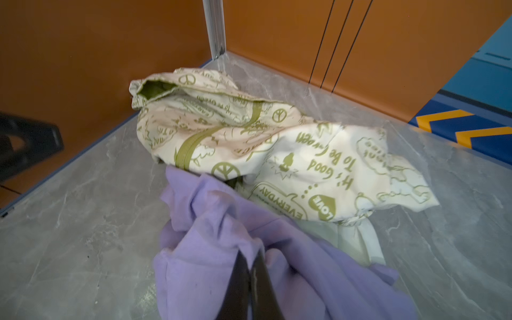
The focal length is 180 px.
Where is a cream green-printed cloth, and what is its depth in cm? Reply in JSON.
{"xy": [320, 170], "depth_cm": 19.3}
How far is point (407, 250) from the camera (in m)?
0.289
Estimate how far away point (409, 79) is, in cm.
41.1
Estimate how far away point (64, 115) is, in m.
0.373
